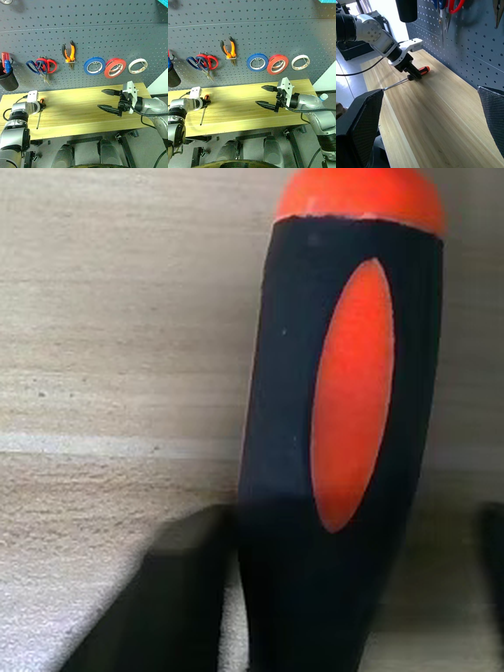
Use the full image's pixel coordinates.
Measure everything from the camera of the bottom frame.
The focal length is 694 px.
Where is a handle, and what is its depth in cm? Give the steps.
Position in the image: (337, 464)
Opposite edges: (241, 469), (414, 489)
Size in the image = √((414 − 241)² + (489 − 469)²) = 174 px
True size ≈ 2.4 cm
Distance = focal length × true size / size in the image = 694 × 2.4 / 174 = 9.6 cm
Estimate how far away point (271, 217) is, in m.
0.105
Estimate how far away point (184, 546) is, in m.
0.091
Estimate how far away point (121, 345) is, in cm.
10.5
